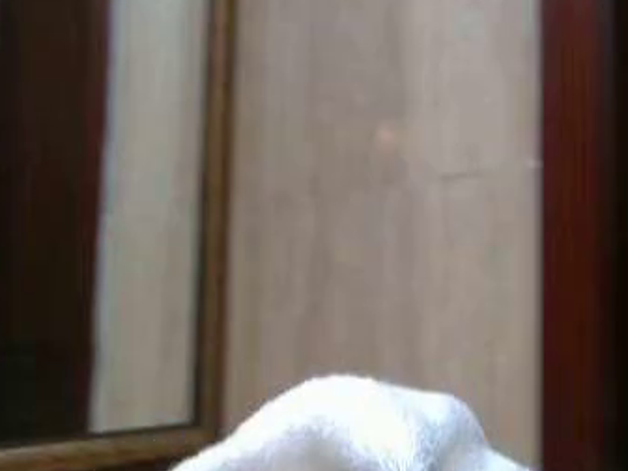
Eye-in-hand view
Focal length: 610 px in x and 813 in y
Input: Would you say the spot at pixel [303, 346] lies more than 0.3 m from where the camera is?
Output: Yes.
